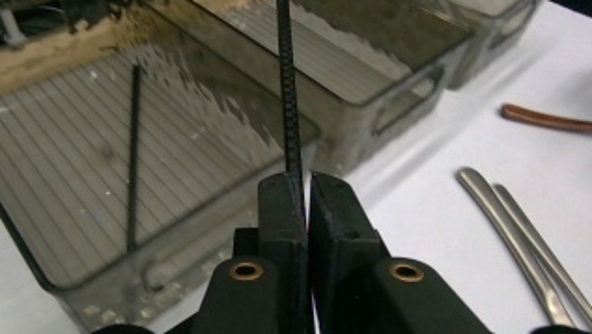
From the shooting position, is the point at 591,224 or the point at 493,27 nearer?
the point at 591,224

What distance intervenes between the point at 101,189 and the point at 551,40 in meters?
0.507

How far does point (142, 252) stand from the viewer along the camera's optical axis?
0.552ft

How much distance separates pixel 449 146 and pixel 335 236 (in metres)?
0.298

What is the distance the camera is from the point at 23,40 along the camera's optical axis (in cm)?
31.7

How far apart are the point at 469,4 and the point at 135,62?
0.384 metres

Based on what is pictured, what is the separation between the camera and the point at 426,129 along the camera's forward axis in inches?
14.20

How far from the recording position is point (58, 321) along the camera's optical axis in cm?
21.1

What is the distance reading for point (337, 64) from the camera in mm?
407

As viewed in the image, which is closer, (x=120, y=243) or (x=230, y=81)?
(x=120, y=243)

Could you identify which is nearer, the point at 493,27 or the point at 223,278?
the point at 223,278

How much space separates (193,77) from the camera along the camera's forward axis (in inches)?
11.80

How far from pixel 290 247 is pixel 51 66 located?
0.355 m

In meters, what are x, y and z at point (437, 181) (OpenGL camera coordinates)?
(0.109, -0.012, -0.321)

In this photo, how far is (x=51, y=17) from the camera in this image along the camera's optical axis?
1.064 ft

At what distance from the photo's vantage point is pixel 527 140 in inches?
14.48

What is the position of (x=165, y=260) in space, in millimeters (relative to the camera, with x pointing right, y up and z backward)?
(-62, -44, -187)

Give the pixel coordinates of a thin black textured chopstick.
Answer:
(286, 79)
